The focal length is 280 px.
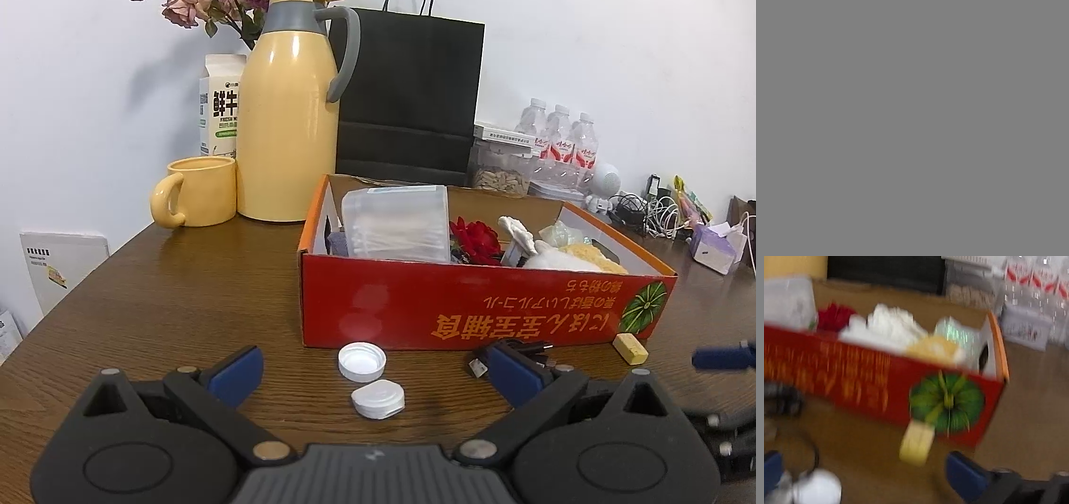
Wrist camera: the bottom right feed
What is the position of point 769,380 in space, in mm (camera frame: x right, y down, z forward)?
(-143, 0, 248)

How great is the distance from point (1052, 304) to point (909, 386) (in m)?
0.506

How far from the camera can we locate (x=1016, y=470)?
8.86 inches

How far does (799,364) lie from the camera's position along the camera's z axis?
0.753ft

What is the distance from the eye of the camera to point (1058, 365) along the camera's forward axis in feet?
1.607

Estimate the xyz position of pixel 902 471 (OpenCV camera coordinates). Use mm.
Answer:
(-9, 67, 200)

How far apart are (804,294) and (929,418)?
0.659ft

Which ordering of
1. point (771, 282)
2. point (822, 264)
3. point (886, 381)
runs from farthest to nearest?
point (822, 264)
point (771, 282)
point (886, 381)

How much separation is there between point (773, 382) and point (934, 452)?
15.9 cm

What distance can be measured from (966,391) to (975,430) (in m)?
0.038

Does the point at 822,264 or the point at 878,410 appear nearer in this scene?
the point at 878,410

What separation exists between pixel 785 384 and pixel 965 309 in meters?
0.277

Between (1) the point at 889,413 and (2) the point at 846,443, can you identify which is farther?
(1) the point at 889,413

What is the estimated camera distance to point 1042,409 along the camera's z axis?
326mm

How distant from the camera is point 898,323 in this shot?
32.8 cm

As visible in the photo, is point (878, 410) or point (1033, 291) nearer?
point (878, 410)

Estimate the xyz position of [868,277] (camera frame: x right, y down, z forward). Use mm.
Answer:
(-99, -222, 578)

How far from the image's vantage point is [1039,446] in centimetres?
25.9

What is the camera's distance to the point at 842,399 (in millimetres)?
239

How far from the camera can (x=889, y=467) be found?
20.1 cm

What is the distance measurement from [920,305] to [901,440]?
0.248 m

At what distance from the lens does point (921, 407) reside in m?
0.225

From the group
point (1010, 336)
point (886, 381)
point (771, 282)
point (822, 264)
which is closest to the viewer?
point (886, 381)
